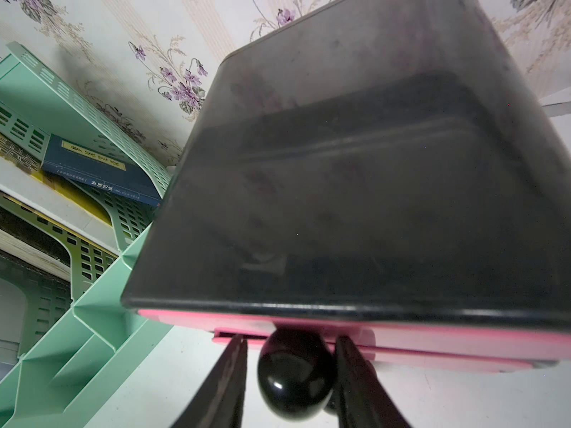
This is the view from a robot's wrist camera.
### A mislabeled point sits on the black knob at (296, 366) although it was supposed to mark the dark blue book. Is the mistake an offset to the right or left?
right

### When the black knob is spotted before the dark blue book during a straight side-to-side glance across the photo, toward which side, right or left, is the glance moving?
left

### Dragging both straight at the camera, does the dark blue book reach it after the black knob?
yes

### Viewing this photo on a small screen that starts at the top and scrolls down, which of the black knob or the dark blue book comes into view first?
the dark blue book

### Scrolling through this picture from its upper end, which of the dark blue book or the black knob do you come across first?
the dark blue book

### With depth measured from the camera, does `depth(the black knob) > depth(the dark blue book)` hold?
no

